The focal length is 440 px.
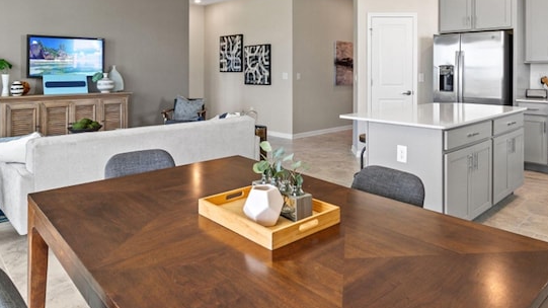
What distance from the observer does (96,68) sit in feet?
23.0

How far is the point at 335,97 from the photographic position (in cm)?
903

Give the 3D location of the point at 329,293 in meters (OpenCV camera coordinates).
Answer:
(0.12, 0.31, 0.98)

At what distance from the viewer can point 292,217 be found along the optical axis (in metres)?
1.37

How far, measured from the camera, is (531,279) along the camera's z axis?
1.03m

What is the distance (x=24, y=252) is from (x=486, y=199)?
11.5 ft

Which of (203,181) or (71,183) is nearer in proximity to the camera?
(203,181)

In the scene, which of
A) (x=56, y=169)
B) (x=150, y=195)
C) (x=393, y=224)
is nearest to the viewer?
(x=393, y=224)

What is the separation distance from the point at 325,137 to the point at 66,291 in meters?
6.49

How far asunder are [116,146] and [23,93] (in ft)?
12.1

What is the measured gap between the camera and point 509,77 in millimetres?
5500

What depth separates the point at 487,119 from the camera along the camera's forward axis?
345 centimetres

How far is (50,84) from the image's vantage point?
6.45 metres

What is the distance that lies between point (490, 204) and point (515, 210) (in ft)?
1.48

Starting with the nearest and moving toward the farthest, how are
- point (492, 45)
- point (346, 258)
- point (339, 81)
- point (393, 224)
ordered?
1. point (346, 258)
2. point (393, 224)
3. point (492, 45)
4. point (339, 81)

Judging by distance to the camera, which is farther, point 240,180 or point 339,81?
point 339,81

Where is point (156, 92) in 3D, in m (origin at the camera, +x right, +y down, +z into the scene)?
(-2.08, -1.08, 7.80)

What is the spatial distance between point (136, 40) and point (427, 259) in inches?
284

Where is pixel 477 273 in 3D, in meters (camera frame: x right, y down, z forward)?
(0.49, 0.29, 1.06)

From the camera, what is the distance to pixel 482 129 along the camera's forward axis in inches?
137

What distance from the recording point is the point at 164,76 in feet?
25.8

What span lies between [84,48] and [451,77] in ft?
17.7

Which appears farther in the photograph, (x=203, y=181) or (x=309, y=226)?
(x=203, y=181)
